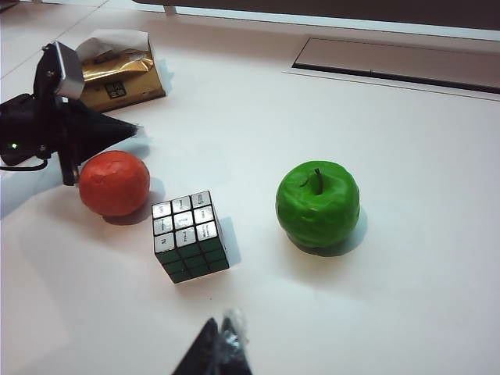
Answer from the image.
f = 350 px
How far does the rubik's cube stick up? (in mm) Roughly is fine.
roughly 58 millimetres
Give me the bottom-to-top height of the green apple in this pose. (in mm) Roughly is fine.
roughly 70 millimetres
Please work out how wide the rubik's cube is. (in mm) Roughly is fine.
roughly 57 millimetres
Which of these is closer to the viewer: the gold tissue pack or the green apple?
the green apple
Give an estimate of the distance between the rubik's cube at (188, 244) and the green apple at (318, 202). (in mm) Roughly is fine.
roughly 118 millimetres
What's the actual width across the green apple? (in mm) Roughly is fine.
roughly 77 millimetres
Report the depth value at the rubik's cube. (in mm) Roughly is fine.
roughly 308 millimetres
